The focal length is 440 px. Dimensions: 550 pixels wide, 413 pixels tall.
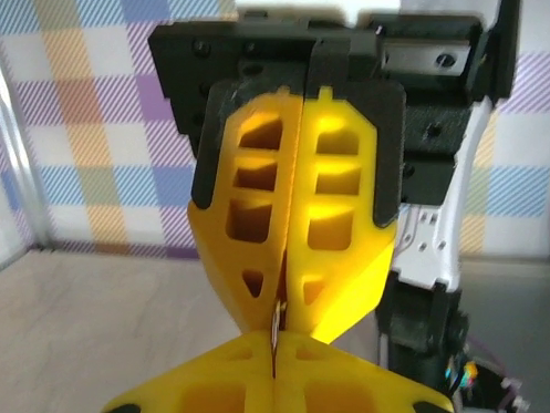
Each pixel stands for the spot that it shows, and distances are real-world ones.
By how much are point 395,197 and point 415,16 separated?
0.219 ft

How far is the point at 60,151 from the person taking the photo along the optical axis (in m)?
0.885

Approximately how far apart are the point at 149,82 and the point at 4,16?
1.003 ft

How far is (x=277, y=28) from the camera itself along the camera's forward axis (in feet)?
0.421

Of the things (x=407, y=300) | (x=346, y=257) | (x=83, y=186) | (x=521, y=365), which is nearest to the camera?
(x=346, y=257)

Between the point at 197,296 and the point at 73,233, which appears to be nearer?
the point at 197,296

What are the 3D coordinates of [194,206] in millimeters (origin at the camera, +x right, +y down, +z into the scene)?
(-20, 0, 106)

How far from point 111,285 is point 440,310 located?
0.563 metres

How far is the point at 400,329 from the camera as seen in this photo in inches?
17.57

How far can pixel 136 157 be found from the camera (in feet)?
2.795

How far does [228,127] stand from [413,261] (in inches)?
14.51

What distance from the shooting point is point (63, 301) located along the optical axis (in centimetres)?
72.7

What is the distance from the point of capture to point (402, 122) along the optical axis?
0.354 feet

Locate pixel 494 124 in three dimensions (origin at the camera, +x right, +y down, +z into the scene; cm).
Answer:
(34.1, -12.8, 67.3)

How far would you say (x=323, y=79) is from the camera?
114mm

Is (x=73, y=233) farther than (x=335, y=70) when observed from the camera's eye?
Yes

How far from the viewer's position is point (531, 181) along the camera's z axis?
27.35 inches

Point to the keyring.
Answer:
(279, 327)
